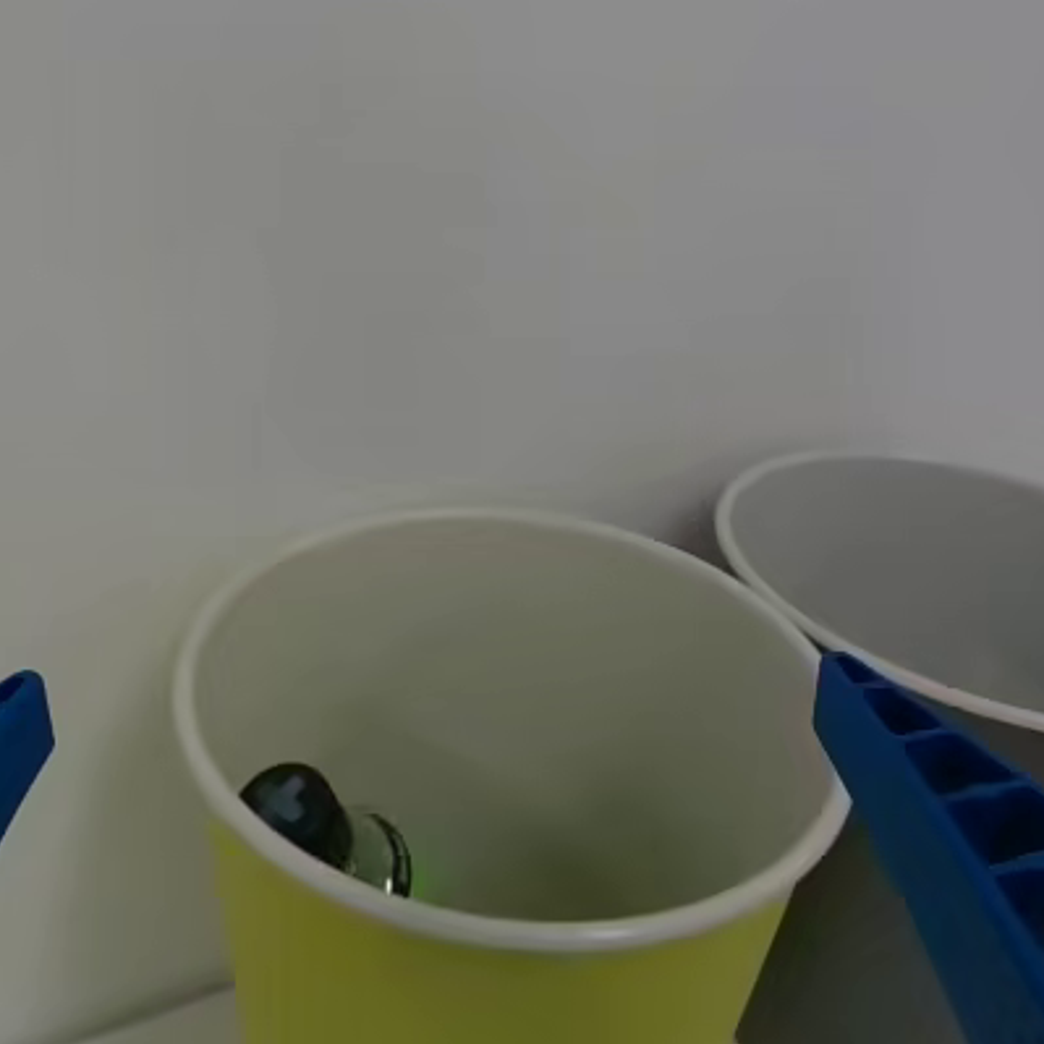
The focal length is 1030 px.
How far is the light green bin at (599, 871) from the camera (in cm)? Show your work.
Actual span ≈ 15.4 cm
Edge pixels: (218, 871), (807, 871)
Span in the image = 807 - 218 = 589 px
Distance from the camera = focal length × actual span / span in the image = 1030 × 15.4 / 589 = 26.9 cm
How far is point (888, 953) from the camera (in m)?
0.386
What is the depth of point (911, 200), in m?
0.475
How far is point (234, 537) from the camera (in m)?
0.383
